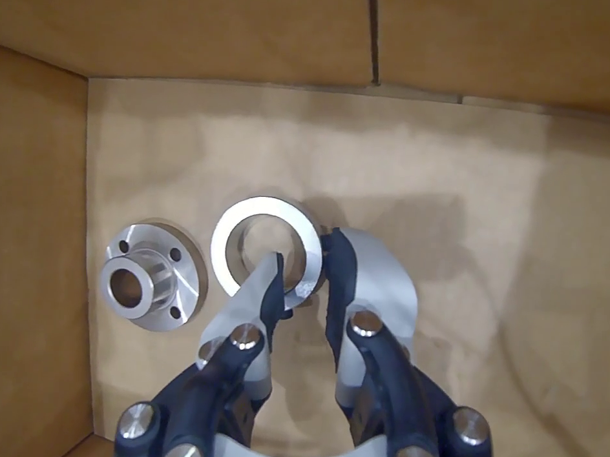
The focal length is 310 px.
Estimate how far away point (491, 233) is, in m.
0.120
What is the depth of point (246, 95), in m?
0.132
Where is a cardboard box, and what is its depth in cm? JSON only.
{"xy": [490, 219], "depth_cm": 11.9}
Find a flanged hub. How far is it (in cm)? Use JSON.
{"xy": [154, 273], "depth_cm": 14.1}
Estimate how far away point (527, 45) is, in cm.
7.3
